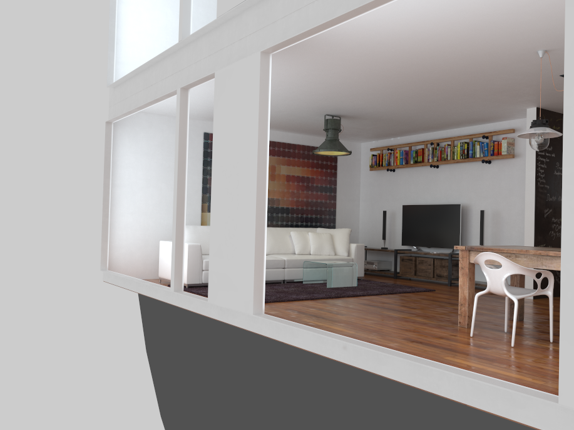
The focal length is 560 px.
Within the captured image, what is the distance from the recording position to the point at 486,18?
4216 mm

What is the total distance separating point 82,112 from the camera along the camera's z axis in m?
9.30

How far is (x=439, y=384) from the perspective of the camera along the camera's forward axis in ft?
9.71

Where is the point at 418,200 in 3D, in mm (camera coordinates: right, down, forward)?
(2269, -243, 9551)

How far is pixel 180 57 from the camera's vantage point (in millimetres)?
5962

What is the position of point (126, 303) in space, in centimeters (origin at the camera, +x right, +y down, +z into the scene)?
(-268, 148, 932)

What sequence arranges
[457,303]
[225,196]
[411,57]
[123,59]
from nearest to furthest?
[225,196], [411,57], [457,303], [123,59]

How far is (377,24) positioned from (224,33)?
4.94 ft

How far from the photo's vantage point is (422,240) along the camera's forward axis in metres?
9.20

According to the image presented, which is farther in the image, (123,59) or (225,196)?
(123,59)

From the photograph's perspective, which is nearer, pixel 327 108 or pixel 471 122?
pixel 327 108

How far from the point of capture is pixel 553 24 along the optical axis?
14.1ft

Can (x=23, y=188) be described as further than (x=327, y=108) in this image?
Yes

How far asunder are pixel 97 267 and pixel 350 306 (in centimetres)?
495

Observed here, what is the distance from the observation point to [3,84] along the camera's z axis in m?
8.28

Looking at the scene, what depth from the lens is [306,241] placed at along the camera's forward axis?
8.77 meters

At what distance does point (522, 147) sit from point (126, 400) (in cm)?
695

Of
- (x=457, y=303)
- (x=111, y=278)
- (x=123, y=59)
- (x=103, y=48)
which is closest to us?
(x=457, y=303)

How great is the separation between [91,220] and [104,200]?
1748 millimetres

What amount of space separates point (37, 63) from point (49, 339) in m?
4.21

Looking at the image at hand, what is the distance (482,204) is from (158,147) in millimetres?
5042

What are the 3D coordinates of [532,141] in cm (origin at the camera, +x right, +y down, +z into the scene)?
(218, -65, 490)

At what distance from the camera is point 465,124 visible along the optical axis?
856 cm
